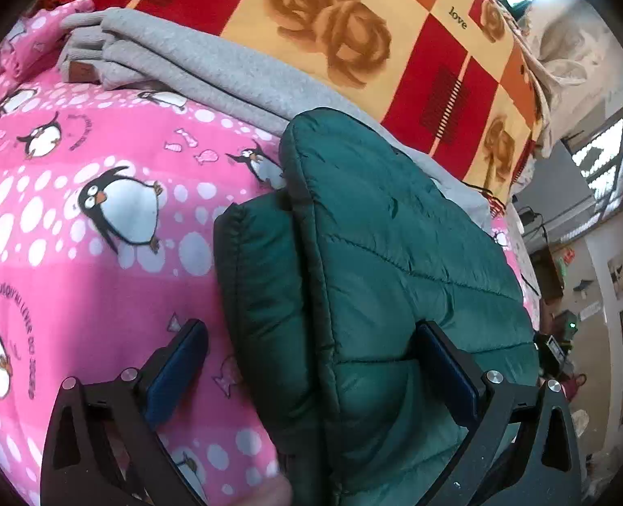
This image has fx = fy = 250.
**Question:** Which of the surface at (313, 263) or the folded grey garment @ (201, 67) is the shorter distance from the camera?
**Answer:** the surface at (313, 263)

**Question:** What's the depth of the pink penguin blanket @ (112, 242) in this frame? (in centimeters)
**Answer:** 9.0 cm

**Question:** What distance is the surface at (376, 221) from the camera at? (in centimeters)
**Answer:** 11.1 cm

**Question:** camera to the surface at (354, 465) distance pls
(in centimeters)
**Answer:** 6.6 cm

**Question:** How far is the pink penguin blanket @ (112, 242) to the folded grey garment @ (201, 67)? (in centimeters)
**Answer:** 18.2 cm

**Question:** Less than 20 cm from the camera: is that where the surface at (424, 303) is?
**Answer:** yes

